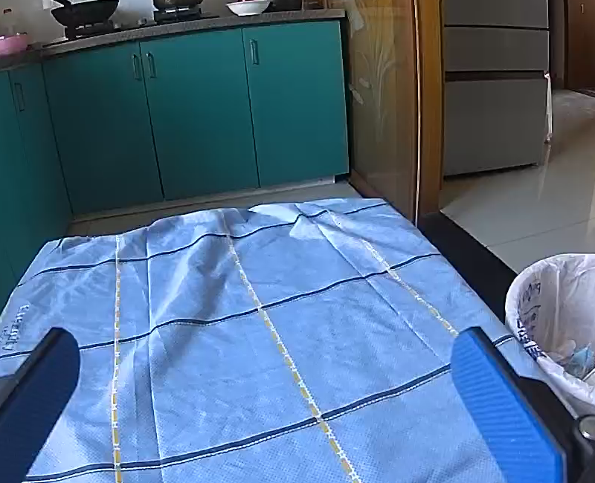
Let me know the depth of the surface at x=177, y=51. I need it in m. Tell me briefly. Answer: About 1.70 m.
In this image, which is closer: the surface at x=378, y=30 or the surface at x=348, y=117? Tell me briefly. Answer: The surface at x=378, y=30 is nearer the lens.
cloth-covered worktop visible? Reply YES or NO. Answer: YES
